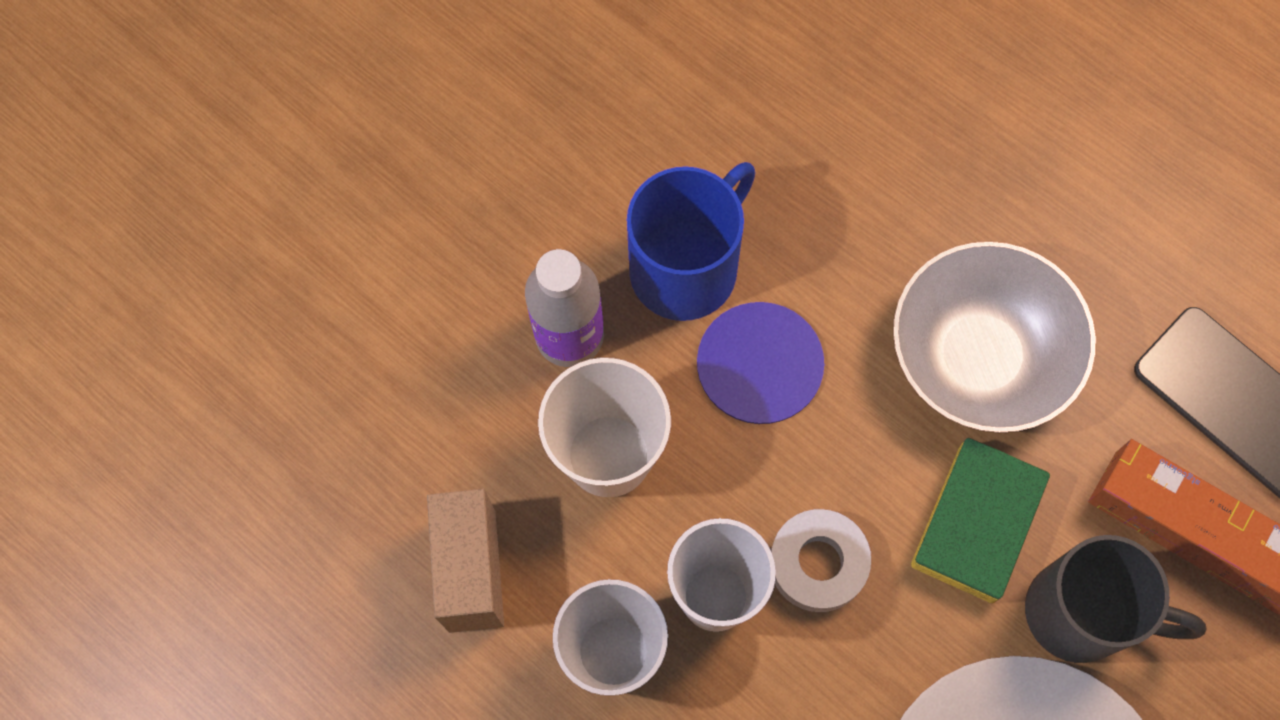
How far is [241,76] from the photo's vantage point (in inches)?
47.12

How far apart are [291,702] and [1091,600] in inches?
22.29

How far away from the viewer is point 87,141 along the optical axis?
118.1 cm

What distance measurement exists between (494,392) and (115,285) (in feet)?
1.000

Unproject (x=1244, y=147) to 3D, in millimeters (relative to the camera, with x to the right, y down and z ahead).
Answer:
(472, -166, 1167)

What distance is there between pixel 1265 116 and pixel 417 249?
67.1cm

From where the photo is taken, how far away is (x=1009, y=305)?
1122 mm

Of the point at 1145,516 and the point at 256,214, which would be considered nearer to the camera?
the point at 1145,516

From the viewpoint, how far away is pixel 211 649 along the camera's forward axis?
105.7cm

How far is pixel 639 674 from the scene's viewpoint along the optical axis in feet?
3.362

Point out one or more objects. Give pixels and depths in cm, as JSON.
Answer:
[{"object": "bowl", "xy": [994, 336], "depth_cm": 111.8}]

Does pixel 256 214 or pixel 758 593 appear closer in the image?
pixel 758 593

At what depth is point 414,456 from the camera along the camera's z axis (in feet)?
3.604

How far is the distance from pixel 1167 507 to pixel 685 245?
1.299ft

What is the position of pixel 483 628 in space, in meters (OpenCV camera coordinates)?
(-0.110, 0.189, 1.055)

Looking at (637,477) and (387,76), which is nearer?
(637,477)

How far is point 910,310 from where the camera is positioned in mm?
1100

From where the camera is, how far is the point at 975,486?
1.061m
